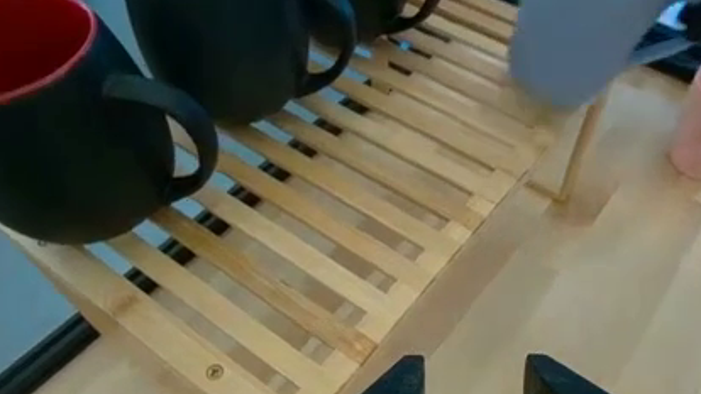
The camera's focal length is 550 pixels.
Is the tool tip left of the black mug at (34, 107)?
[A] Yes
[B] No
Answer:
B
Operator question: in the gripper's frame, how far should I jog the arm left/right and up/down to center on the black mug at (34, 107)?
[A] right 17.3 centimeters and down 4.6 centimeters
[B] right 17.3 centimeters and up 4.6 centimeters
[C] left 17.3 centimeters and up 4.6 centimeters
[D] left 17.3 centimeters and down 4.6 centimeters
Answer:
C
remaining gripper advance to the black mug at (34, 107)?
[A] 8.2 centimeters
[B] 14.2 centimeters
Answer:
B
